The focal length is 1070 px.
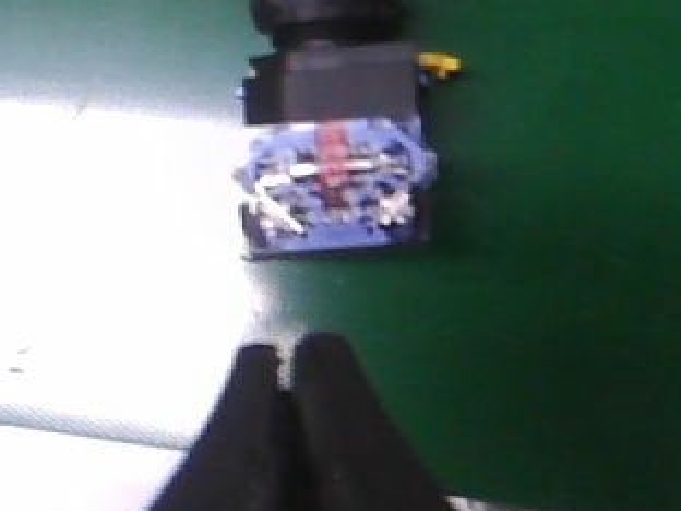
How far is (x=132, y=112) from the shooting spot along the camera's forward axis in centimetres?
22.1

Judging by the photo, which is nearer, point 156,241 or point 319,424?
point 319,424

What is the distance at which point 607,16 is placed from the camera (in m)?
0.220

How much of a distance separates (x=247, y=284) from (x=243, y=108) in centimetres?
3.7

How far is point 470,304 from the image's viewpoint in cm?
22.2

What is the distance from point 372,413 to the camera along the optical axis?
0.322 feet

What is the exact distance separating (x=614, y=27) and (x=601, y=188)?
0.033 metres

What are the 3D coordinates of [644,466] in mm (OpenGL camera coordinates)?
(60, -41, -222)

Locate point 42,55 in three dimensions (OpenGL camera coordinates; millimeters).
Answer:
(-63, 42, -221)

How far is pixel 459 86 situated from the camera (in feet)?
0.723

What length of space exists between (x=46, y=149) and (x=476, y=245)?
0.091 metres

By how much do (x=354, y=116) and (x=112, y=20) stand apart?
0.197ft

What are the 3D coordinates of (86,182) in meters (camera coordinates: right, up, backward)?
(-0.053, 0.015, -0.222)

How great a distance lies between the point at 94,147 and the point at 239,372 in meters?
0.128

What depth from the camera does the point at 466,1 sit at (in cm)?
22.0

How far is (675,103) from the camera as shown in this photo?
220mm

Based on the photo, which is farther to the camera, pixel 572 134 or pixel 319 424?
pixel 572 134

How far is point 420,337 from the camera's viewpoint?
8.77 inches

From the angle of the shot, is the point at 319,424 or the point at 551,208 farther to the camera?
the point at 551,208

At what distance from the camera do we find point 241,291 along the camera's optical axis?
0.223 meters
